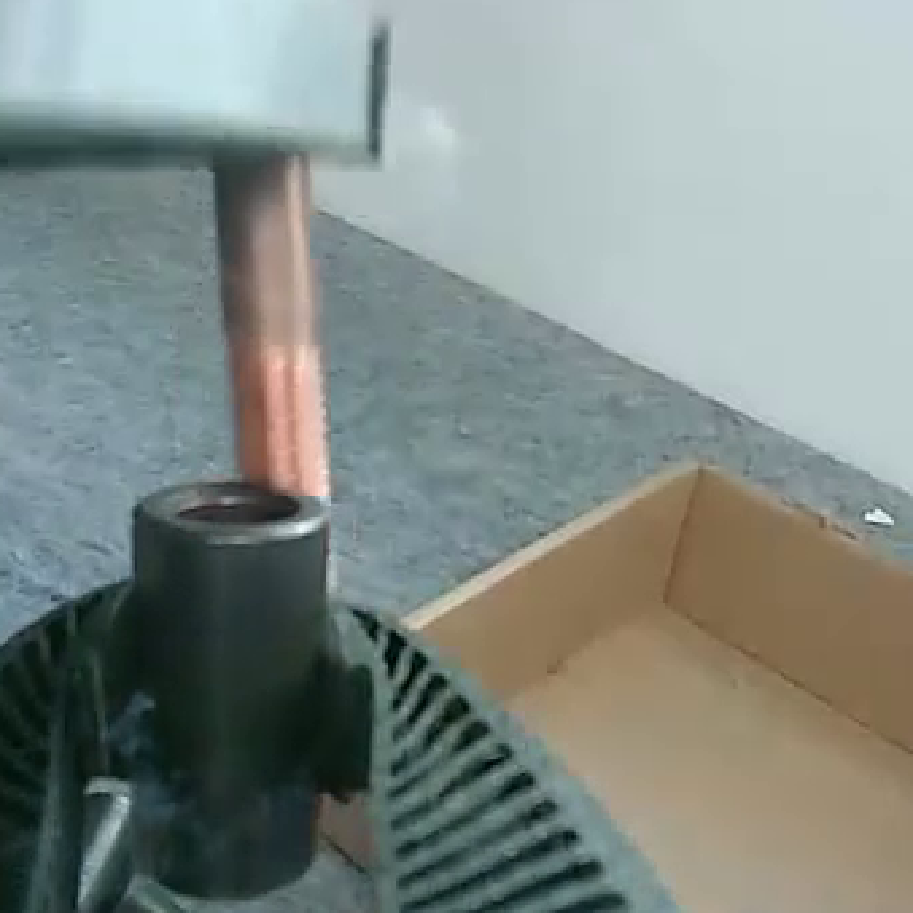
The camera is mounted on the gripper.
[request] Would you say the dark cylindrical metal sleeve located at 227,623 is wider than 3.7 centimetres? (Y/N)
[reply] N.
